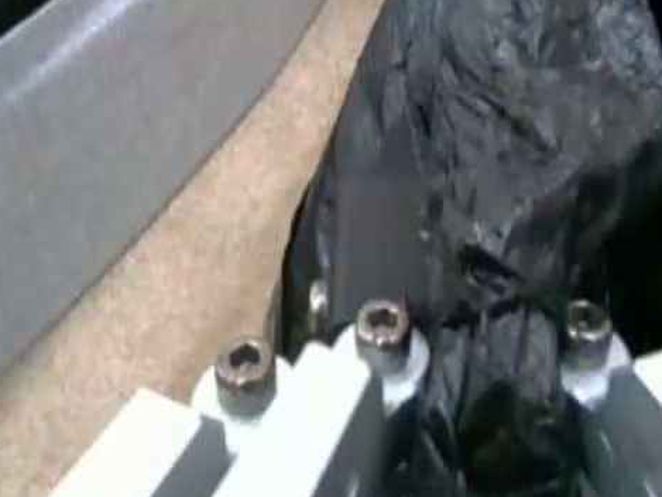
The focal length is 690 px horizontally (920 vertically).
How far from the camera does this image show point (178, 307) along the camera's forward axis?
61.2 cm

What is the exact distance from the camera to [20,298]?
558 mm

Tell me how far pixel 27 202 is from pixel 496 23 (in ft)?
1.599

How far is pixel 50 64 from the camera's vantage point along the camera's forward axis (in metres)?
0.497

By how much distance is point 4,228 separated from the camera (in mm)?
519

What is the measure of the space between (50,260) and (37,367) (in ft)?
0.225

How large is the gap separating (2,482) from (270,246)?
25.2 cm

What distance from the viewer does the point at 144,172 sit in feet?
2.023

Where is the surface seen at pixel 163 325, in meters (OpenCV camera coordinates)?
(-0.141, 0.048, 0.602)

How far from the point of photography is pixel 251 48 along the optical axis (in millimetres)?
690

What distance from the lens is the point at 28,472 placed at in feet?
1.768

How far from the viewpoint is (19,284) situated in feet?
1.805

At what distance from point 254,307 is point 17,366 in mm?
193

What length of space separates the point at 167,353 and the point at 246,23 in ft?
0.810

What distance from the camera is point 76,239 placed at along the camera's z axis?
1.904 feet

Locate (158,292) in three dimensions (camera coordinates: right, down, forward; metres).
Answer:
(-0.149, 0.028, 0.618)

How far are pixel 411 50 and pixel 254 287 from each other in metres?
0.508

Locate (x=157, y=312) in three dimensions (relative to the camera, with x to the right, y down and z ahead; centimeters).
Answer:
(-14.8, 4.0, 60.9)
